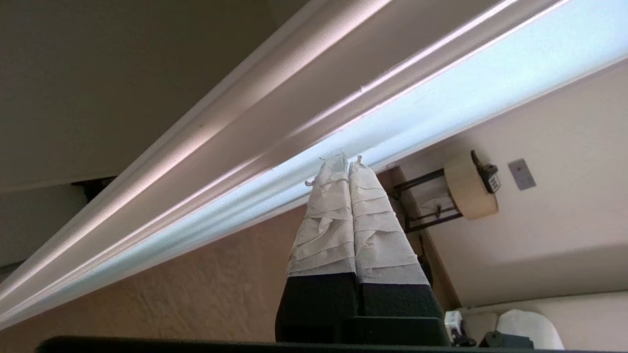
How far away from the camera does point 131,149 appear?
1.276ft

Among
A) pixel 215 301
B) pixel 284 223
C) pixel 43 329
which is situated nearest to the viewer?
pixel 43 329

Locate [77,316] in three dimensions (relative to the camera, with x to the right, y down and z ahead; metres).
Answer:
(-0.543, 0.311, 0.718)

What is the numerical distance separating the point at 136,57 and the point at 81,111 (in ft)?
0.38

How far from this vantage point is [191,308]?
0.92 metres

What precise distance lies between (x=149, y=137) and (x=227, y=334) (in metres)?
0.78

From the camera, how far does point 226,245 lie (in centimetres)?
109.5

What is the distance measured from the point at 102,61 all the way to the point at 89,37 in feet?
0.10

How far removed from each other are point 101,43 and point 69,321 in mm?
641

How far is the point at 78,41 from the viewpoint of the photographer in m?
0.38

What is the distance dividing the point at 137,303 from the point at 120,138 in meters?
0.61

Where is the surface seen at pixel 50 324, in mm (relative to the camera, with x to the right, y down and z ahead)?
(-570, 310, 678)

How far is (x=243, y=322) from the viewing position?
3.393 ft

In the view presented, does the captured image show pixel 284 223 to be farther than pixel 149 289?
Yes

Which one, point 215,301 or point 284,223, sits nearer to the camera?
point 215,301

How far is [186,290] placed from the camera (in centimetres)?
93.1

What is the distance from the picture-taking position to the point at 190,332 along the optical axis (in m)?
0.89

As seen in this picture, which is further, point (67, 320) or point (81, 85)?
point (67, 320)

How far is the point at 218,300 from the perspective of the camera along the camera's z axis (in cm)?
99.5

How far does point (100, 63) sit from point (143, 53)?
0.216 ft

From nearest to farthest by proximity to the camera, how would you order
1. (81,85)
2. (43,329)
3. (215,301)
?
1. (81,85)
2. (43,329)
3. (215,301)

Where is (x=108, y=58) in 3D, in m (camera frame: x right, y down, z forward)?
(-0.261, -0.154, 0.397)

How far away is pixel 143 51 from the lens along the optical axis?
43.8cm
